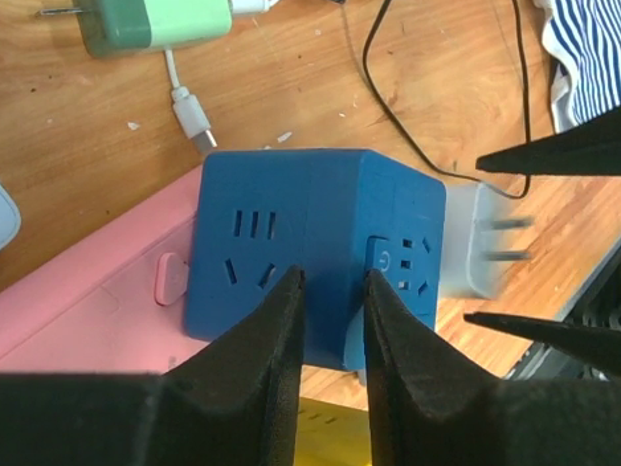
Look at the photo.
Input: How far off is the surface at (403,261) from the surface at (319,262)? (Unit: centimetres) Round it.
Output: I'd say 3 cm.
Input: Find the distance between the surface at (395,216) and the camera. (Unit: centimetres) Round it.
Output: It's about 16 cm away.
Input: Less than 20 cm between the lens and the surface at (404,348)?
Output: yes
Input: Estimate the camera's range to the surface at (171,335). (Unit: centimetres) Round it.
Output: 18 cm.
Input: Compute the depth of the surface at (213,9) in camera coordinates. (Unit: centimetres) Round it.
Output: That's 19 cm.
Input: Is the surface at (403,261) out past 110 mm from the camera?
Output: yes
